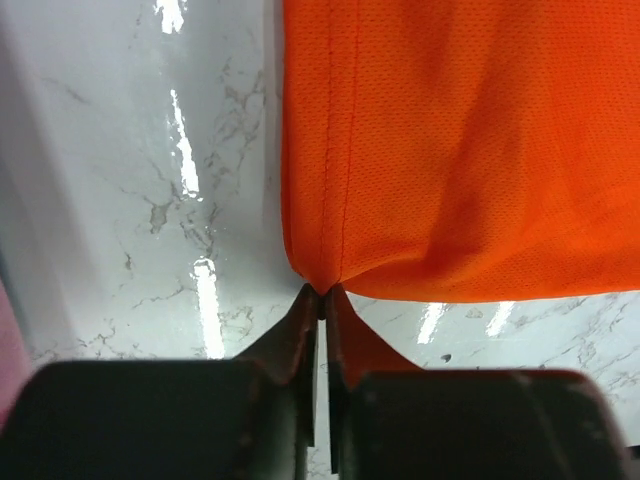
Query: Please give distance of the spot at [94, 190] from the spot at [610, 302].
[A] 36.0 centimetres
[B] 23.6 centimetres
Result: [B]
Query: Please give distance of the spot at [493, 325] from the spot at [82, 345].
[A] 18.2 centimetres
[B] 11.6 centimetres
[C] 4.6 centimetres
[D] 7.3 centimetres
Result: [A]
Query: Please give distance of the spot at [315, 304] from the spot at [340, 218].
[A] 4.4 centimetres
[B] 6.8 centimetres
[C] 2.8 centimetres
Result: [C]
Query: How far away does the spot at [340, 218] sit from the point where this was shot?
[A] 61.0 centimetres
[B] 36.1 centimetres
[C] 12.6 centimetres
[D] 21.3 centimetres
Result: [C]
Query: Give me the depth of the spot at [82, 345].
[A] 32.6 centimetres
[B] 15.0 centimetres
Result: [B]
